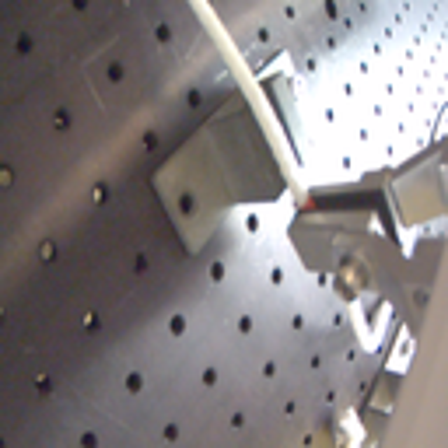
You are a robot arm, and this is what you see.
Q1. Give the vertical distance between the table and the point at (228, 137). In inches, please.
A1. 0.6

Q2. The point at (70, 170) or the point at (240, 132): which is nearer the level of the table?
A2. point at (70, 170)

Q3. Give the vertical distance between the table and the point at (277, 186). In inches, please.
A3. 1.1

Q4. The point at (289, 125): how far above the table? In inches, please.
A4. 1.1

